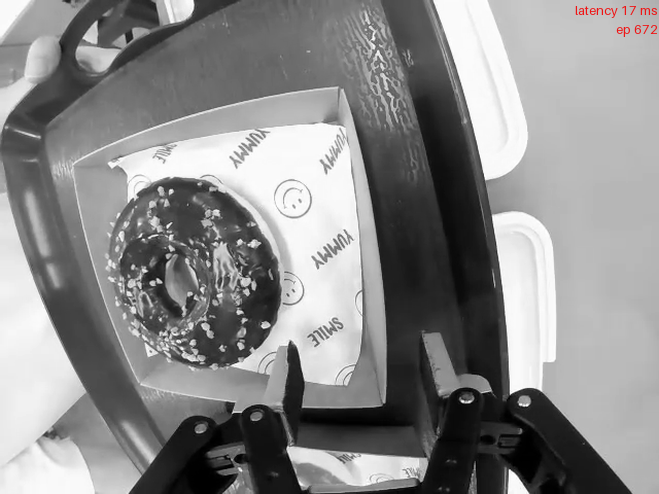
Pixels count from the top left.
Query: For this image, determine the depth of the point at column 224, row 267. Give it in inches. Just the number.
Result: 5.5
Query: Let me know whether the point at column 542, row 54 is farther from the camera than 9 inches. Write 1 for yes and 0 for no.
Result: 1
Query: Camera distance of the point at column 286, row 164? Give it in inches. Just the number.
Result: 5.8
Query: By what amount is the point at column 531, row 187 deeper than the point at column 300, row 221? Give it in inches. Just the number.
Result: 7.3
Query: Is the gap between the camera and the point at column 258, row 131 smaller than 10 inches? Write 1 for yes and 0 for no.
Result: 1
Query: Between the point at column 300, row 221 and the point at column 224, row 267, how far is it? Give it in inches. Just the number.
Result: 1.4
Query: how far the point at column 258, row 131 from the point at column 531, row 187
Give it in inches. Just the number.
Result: 11.9
